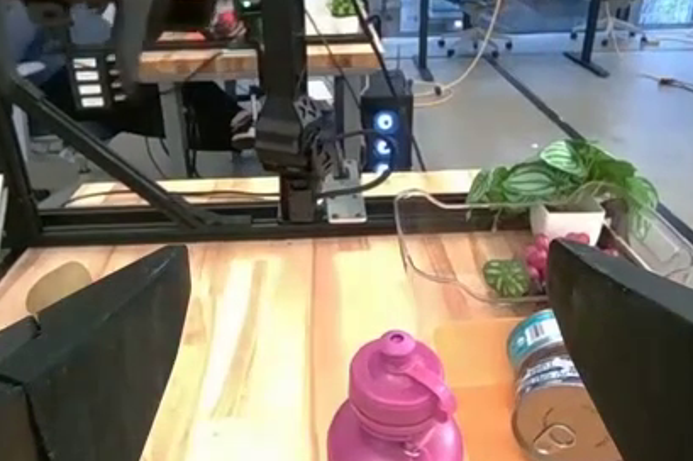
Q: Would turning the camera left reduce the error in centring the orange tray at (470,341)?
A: No
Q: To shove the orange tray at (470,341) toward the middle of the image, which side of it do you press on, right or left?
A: Right
